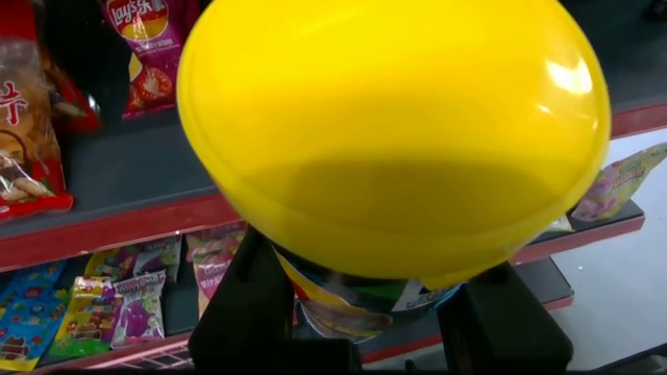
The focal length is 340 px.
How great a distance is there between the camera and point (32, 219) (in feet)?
1.249

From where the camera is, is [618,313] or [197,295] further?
[618,313]

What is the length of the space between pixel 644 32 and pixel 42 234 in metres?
0.926

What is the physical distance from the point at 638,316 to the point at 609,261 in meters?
0.197

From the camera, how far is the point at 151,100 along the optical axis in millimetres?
473

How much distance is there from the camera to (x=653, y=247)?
1.318 meters

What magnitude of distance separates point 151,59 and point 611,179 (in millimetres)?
904

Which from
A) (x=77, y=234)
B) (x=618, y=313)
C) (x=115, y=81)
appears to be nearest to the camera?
(x=77, y=234)

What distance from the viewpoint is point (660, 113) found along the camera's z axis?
17.97 inches

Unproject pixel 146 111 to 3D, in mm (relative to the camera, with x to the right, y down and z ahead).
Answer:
(-273, -122, 493)

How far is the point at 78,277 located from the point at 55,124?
1.449ft

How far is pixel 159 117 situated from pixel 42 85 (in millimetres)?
134

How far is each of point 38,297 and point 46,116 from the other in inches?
22.02

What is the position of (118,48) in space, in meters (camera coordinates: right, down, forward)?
(-0.347, -0.239, 0.543)

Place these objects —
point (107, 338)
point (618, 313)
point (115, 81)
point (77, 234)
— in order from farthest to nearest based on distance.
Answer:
point (618, 313)
point (107, 338)
point (115, 81)
point (77, 234)

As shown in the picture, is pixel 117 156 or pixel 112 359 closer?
pixel 117 156

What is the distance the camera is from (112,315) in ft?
2.328

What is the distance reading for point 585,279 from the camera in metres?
1.244

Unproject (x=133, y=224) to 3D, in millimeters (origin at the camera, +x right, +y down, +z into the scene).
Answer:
(-225, 33, 383)

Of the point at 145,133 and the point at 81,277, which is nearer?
the point at 145,133

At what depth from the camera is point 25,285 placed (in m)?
0.762

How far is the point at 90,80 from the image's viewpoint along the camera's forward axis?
53.1cm

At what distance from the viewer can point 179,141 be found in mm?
452
